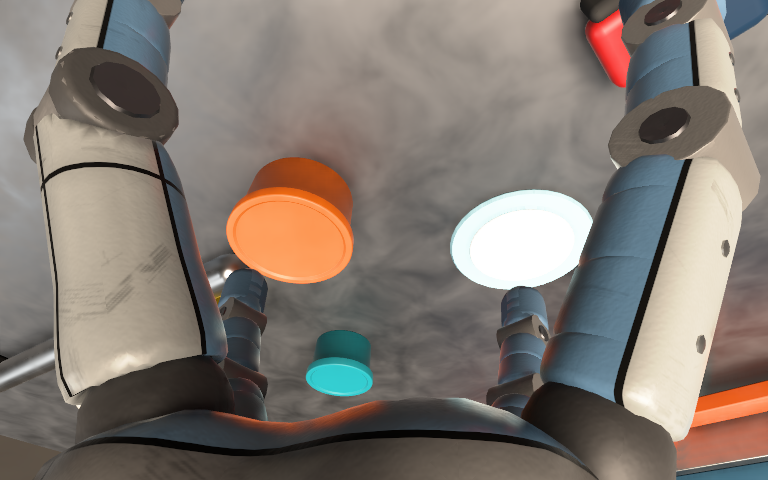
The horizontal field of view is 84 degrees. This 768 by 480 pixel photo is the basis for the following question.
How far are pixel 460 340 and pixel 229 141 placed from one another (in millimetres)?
333

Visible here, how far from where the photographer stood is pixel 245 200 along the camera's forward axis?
0.29 meters

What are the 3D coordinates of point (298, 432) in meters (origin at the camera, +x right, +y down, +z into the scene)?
(-0.008, 0.018, 0.039)

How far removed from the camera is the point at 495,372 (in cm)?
54.7

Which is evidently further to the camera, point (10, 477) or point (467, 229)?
point (10, 477)

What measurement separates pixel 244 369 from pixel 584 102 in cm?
27.3

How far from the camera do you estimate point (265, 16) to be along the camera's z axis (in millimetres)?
258

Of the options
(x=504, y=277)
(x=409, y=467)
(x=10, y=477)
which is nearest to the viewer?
(x=409, y=467)

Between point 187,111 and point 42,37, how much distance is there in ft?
0.30

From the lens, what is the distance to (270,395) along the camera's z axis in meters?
0.63

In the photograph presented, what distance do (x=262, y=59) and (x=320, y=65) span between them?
0.04 metres

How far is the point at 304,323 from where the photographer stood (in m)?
0.49

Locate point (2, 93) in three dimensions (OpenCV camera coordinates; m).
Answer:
(-0.271, -0.104, 0.303)

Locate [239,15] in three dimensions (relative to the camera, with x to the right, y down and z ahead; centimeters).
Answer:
(-8.8, -13.6, 25.8)

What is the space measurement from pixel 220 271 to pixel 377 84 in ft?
0.72

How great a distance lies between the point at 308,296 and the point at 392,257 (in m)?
0.11

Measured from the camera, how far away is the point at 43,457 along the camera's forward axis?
1930 mm

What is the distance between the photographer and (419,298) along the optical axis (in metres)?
0.45

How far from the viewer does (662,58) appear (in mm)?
65

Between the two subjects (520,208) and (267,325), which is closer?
(520,208)

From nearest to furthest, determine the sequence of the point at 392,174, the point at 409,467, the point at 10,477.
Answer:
the point at 409,467, the point at 392,174, the point at 10,477

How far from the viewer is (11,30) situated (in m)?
0.27

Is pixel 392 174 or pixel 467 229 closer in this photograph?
pixel 392 174
